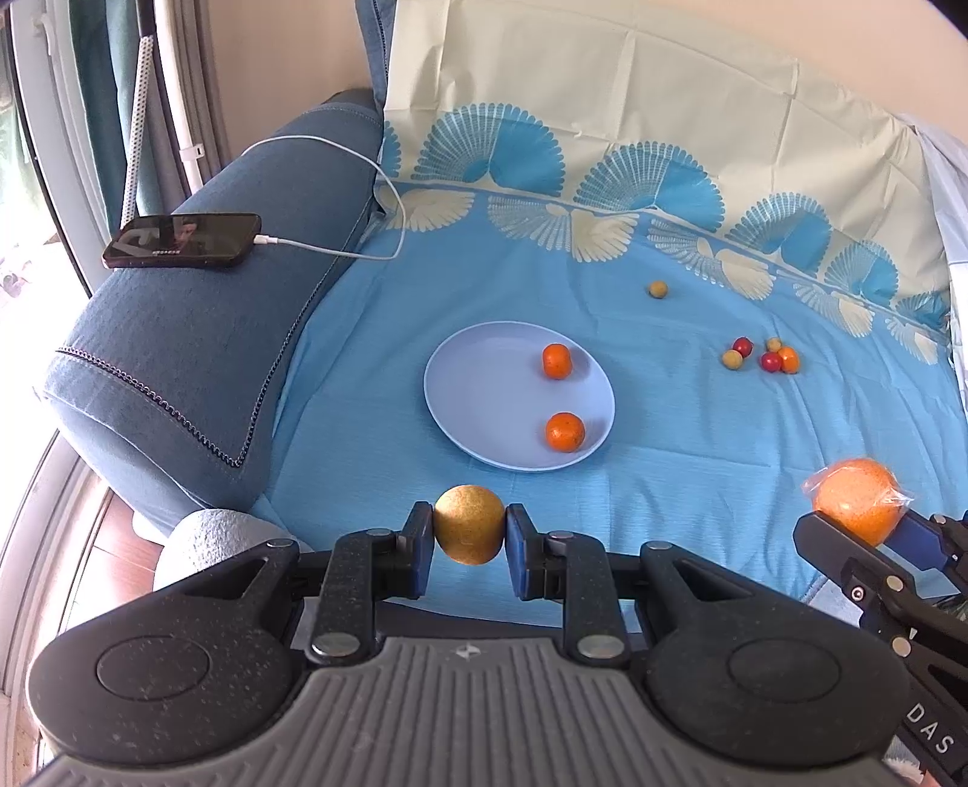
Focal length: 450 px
What's the minimum gripper opening that fits around the pale blue plate? Something like 19.8 centimeters.
What depth does the camera see the blue sheet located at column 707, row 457 at? Looks like 44.9 centimeters.
Depth of the yellowish fruit located at column 469, row 514 from the viewer? The depth is 13.0 centimeters.
